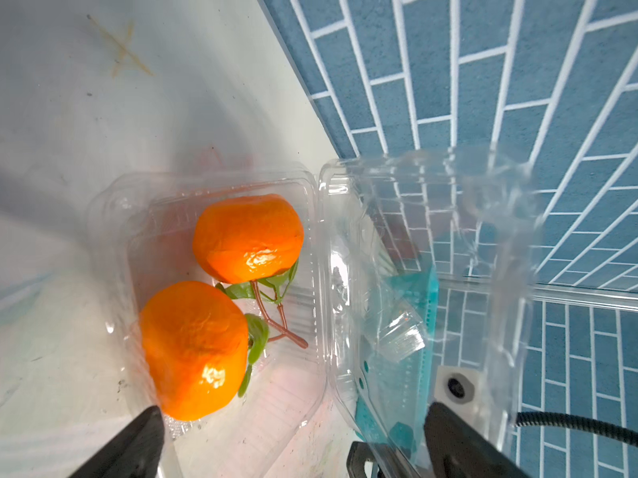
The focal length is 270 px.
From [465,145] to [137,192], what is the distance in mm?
369

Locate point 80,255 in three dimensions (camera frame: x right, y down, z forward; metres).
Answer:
(-0.111, 0.007, 0.115)

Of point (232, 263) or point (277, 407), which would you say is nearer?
point (232, 263)

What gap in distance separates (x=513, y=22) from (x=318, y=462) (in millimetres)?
506

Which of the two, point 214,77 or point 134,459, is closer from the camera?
point 134,459

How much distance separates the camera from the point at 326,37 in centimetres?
27.7

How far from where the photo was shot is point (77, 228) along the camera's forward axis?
0.374ft

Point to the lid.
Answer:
(418, 231)

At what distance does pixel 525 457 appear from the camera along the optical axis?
62.5cm

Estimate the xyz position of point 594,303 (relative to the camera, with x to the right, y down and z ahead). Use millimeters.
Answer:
(642, 144, 683)

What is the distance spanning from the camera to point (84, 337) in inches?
4.57

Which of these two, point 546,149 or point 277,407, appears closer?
point 277,407

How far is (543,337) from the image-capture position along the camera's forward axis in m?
0.697

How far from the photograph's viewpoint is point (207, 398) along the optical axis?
0.111m

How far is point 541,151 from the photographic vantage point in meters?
0.348

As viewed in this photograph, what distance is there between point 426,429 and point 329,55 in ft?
1.028

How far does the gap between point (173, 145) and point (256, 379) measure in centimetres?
19.1

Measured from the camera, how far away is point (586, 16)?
0.757 feet
